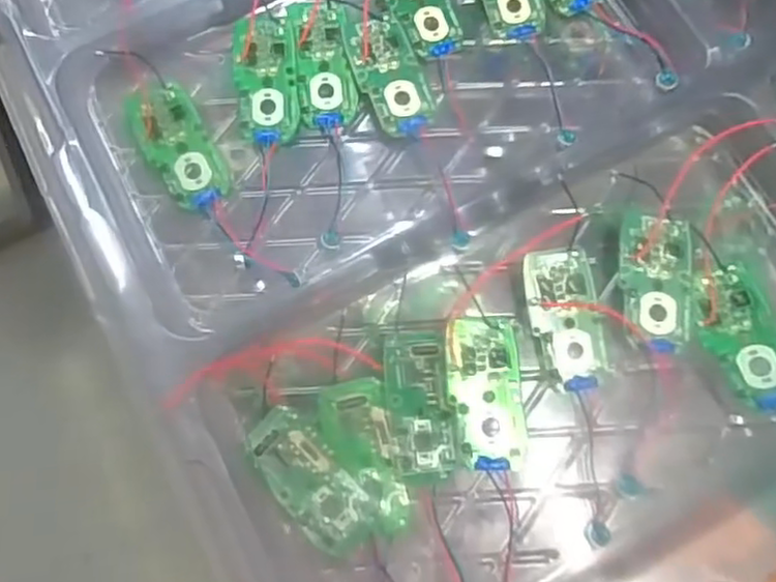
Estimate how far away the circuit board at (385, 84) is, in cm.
21.0
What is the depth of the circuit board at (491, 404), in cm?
18.4
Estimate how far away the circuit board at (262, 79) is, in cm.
21.1
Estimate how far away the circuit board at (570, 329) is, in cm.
19.2
